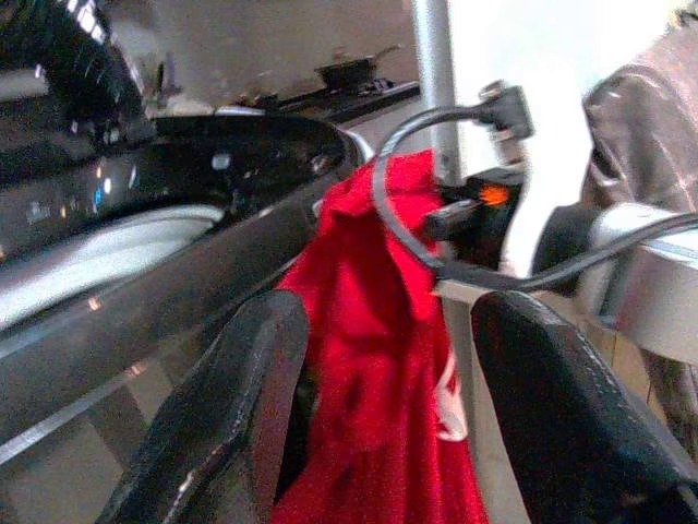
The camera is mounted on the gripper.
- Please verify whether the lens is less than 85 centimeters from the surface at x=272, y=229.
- yes
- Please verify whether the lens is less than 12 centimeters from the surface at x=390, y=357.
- no
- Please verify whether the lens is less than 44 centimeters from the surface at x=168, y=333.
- yes
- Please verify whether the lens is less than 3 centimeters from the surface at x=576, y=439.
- no
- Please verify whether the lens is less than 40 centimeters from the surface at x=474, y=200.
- yes
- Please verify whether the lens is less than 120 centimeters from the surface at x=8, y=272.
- yes
